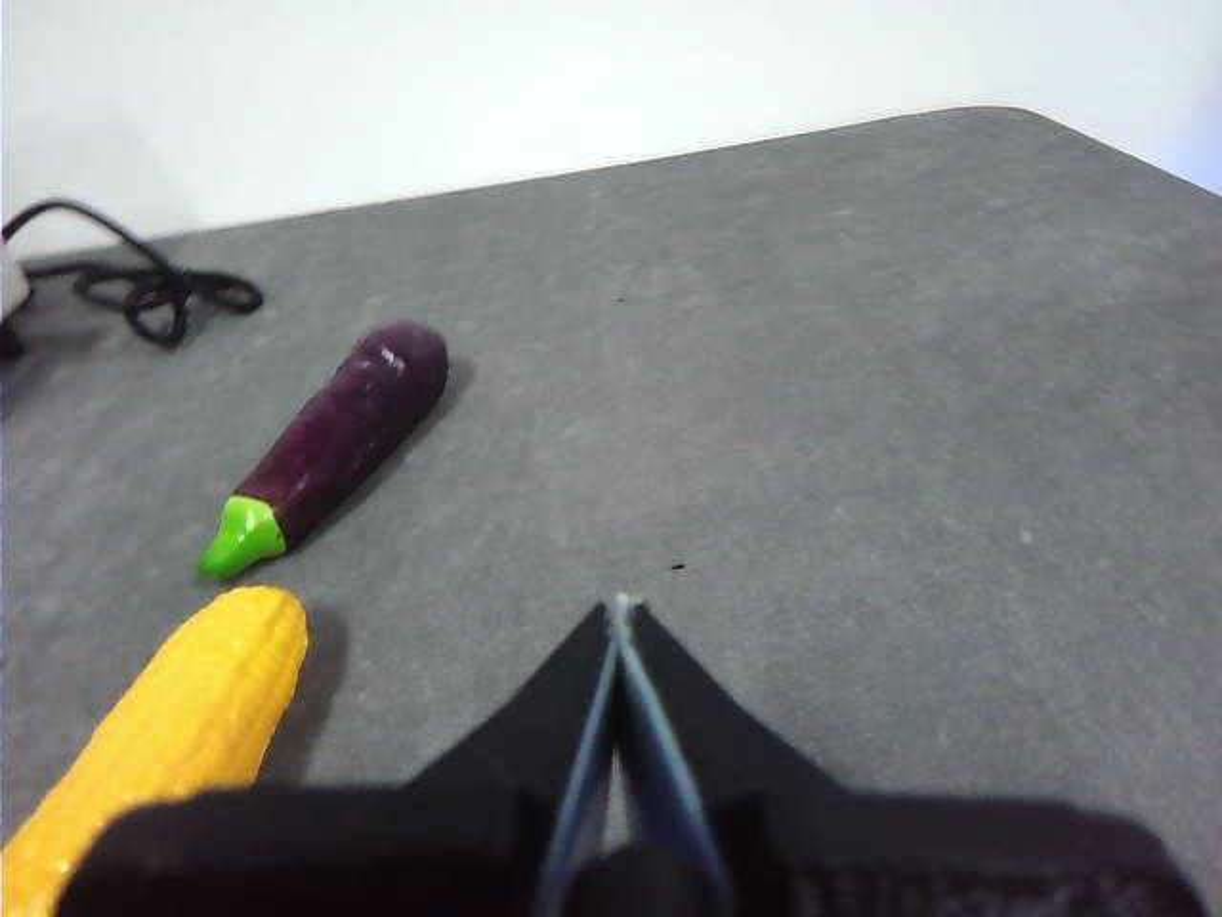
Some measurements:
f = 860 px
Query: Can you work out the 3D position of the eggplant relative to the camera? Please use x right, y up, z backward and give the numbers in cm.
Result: (-10.9, 3.0, -38.6)
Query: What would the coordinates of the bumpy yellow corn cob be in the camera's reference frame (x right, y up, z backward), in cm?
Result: (-11.5, -7.2, -22.6)
